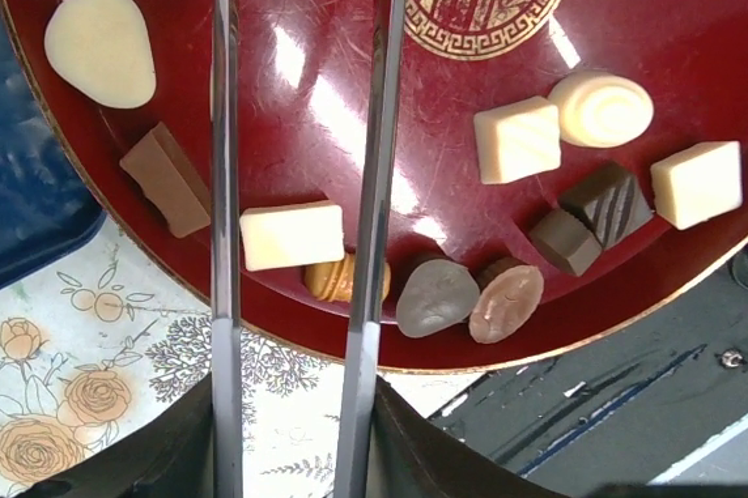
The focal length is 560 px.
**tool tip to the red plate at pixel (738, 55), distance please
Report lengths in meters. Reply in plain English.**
Distance is 0.214 m.

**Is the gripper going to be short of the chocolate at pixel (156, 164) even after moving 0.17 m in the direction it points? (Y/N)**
N

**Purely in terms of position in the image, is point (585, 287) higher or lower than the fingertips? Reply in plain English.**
Point (585, 287) is higher in the image.

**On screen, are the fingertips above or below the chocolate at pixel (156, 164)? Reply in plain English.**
The fingertips appear below the chocolate at pixel (156, 164) in the image.

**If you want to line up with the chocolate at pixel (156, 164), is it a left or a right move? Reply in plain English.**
Left for the chocolate at pixel (156, 164).

